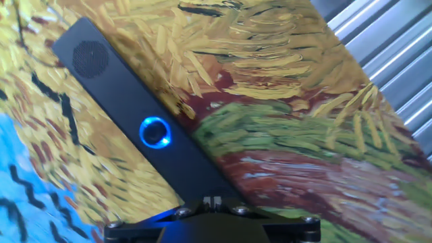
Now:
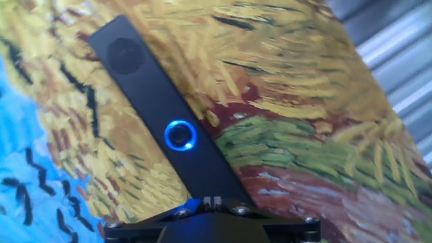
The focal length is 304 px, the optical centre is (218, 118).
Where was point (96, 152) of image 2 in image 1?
[78, 160]
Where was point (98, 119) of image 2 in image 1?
[76, 126]
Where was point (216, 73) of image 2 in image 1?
[187, 65]
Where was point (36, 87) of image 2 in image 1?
[10, 102]
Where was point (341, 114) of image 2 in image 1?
[317, 89]
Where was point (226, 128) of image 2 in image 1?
[203, 119]
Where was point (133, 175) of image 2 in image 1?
[119, 178]
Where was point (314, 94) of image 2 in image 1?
[287, 73]
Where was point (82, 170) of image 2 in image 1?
[68, 180]
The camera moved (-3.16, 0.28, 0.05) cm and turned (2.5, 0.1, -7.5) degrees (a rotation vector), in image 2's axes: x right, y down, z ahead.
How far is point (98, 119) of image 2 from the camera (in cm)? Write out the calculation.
In image 1: (76, 126)
Lens distortion: small
With the camera's turn undone = (76, 126) rotated by (-2.5, -0.1, 7.5) degrees = (75, 121)
Shift in x = 75 - 98 = -23 px
Pixels from centre = 75 - 218 = -143 px
Depth = (focal length * move right - pixels from centre * move ahead) / shift = (304 * (-3.16) - (-143) * 0.05) / (-23) = (-960.64 - (-7.15)) / (-23) = -953.49 / (-23) = 41.5 cm
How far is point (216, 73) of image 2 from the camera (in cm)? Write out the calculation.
In image 1: (187, 65)
Lens distortion: small
With the camera's turn undone = (187, 65) rotated by (-2.5, -0.1, 7.5) degrees = (193, 75)
Shift in x = 193 - 216 = -23 px
Pixels from centre = 193 - 218 = -25 px
Depth = (focal length * move right - pixels from centre * move ahead) / shift = (304 * (-3.16) - (-25) * 0.05) / (-23) = (-960.64 - (-1.25)) / (-23) = -959.39 / (-23) = 41.7 cm
